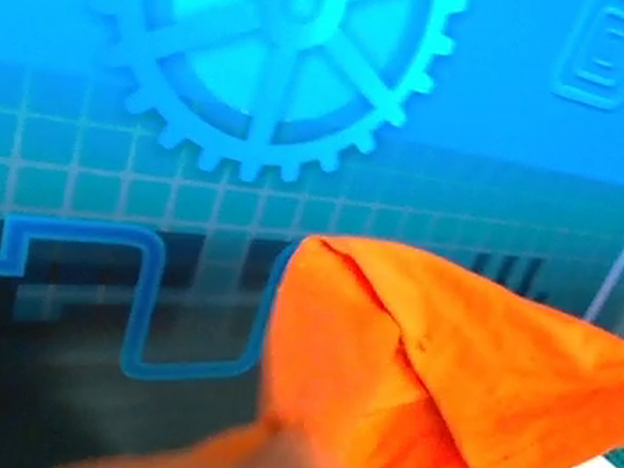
Prompt: What is the depth value of the point at (320, 212)?
(A) 1091 mm (B) 345 mm (C) 1940 mm (D) 614 mm
Response: D

Prompt: The point at (464, 120) further away than the point at (242, 36)?
(A) No (B) Yes
Response: B

Prompt: Compare the depth of the point at (623, 273) and the point at (217, 232). Which is farther?
(A) the point at (217, 232) (B) the point at (623, 273)
Response: B

Prompt: From the camera's point of view, is the point at (226, 280) more than 1000 mm away?
(A) No (B) Yes
Response: A

Prompt: What is the direct line distance between the point at (242, 36) and the point at (31, 129)?
(A) 254 mm (B) 413 mm (C) 96 mm (D) 157 mm
Response: D

Prompt: What depth would a depth sensor at the camera report for the point at (31, 129)?
(A) 717 mm (B) 479 mm
Response: B

